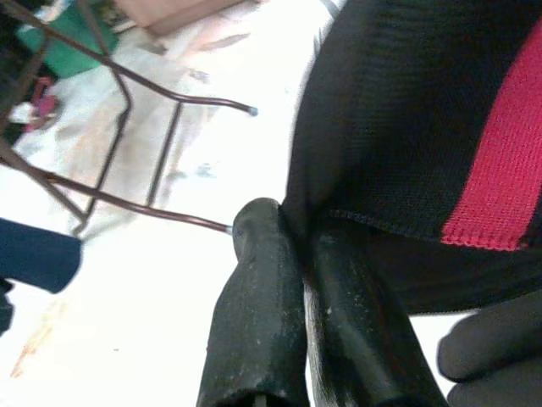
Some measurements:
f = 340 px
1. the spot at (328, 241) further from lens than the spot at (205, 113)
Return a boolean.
False
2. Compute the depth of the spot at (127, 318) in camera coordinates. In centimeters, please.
91.7 cm
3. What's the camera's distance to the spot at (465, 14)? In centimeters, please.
6.4 cm
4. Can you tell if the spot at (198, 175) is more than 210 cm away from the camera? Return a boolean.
False
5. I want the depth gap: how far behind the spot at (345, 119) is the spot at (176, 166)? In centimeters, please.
98.8 cm
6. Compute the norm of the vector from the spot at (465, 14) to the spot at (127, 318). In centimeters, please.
100.9 cm
